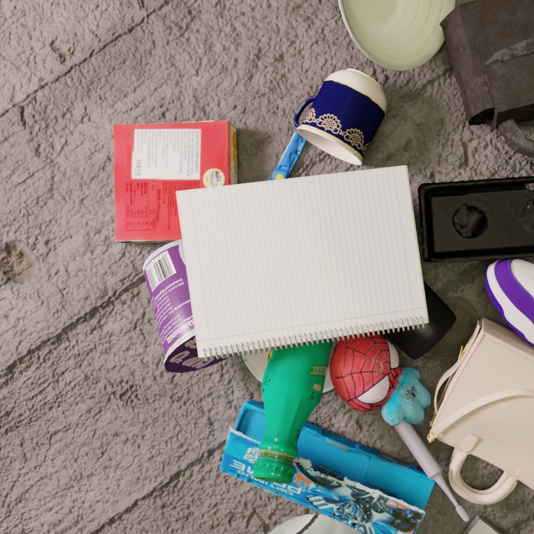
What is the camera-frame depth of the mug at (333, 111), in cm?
80.2
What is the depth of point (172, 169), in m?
0.81
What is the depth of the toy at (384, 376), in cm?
77.8
